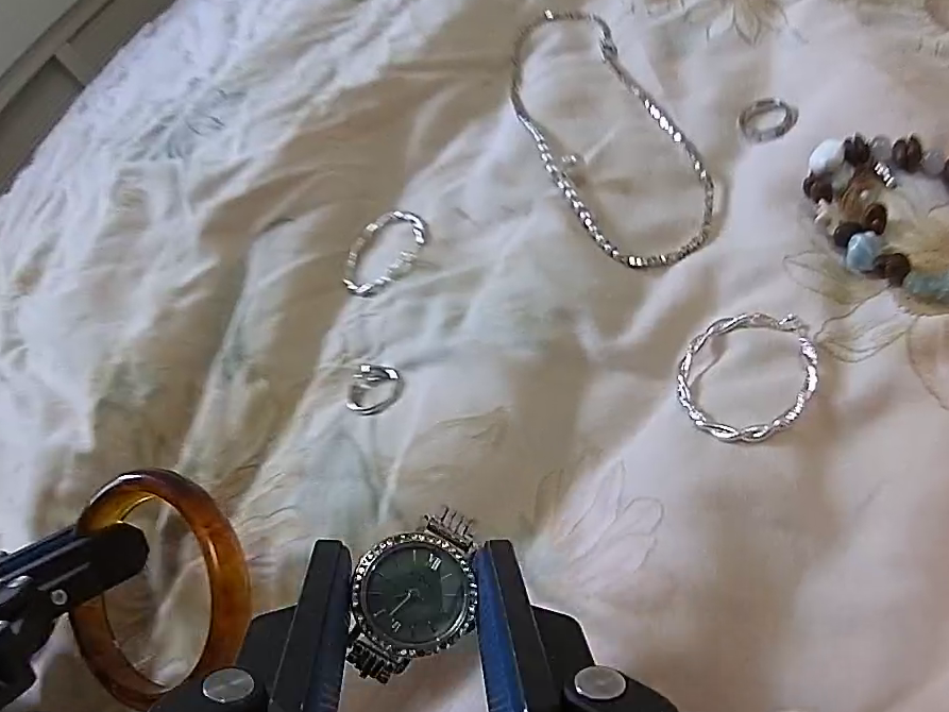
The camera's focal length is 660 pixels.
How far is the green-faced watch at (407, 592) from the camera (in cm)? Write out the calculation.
True span ≈ 2.3 cm
Edge pixels: (380, 542), (440, 652)
Span in the image = sqrt((440 - 380)^2 + (652 - 542)^2) = 125 px
Depth = focal length * true span / span in the image = 660 * 2.3 / 125 = 12.1 cm
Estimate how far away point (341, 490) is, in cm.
19.6
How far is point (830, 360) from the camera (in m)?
0.145
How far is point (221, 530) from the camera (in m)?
0.179
